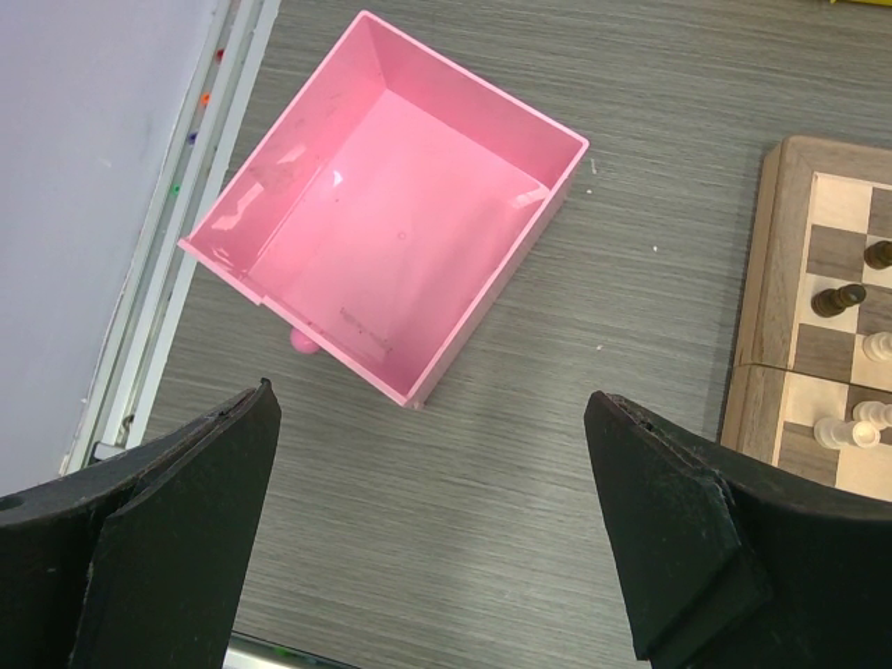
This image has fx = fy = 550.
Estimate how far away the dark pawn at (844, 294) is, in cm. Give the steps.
Physical size ≈ 2.7 cm
Opposite edges: (814, 310), (862, 286)
Apparent size = √((862 − 814)² + (310 − 286)²) = 54 px
Distance from the camera = focal length × physical size / apparent size = 550 × 2.7 / 54 = 27.5 cm
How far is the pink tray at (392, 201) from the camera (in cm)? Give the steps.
Physical size ≈ 18.8 cm
Opposite edges: (291, 337), (473, 75)
Apparent size = √((473 − 291)² + (337 − 75)²) = 319 px
Distance from the camera = focal length × physical size / apparent size = 550 × 18.8 / 319 = 32.4 cm
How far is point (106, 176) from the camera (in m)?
0.375
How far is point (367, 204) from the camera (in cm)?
35.7
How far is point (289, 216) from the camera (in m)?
0.358
